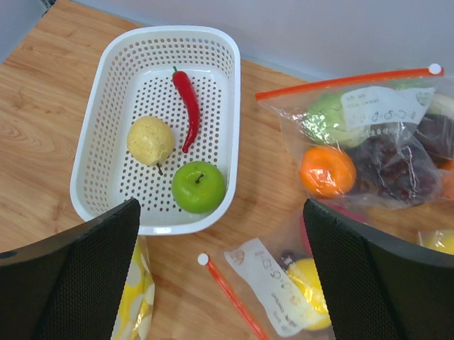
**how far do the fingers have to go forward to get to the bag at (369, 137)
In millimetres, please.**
211 mm or so.

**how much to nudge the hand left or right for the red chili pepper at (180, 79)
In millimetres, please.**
That's 81 mm to the left.

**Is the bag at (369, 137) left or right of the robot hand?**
Right, as far as I can tell.

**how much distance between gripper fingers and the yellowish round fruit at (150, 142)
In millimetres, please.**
301 mm in a straight line.

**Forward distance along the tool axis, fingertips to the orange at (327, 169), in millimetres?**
175 mm ahead.

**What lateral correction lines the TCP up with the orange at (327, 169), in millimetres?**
150 mm to the right to line up with the orange at (327, 169).

